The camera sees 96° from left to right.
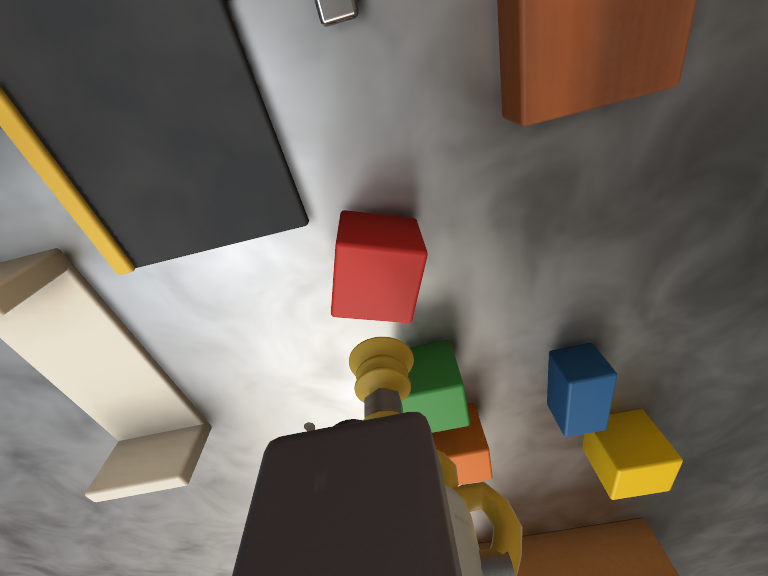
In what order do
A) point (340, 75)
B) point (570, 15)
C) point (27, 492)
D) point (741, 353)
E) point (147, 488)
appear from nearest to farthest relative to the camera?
point (570, 15), point (340, 75), point (147, 488), point (741, 353), point (27, 492)

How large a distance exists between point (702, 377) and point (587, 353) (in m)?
0.116

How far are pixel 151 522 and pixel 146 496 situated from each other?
5.2cm

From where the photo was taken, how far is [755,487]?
367 millimetres

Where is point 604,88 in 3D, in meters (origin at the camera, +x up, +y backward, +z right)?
(0.075, -0.130, 0.083)

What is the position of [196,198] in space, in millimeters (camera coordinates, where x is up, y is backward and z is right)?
(43, -164, -89)

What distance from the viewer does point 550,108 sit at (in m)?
0.133

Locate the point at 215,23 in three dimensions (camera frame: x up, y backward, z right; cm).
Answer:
(9.9, -12.9, -6.3)

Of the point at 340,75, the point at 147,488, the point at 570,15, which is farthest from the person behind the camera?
the point at 147,488

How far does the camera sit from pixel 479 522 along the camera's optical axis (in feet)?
1.247

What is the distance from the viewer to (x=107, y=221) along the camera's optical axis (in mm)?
168

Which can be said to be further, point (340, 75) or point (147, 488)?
point (147, 488)

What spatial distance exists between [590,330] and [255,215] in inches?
8.67

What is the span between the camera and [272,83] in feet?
0.476

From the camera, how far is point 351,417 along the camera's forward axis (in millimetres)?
269

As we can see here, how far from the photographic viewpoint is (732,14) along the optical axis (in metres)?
0.140

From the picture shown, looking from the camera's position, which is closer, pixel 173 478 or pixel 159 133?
pixel 159 133

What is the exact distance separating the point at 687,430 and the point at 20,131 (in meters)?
0.483

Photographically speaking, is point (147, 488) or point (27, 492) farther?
point (27, 492)

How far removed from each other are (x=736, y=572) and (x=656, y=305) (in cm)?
61.3

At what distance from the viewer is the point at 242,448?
28.4 centimetres

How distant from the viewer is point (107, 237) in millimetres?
169

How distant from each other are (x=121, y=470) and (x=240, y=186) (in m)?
0.221
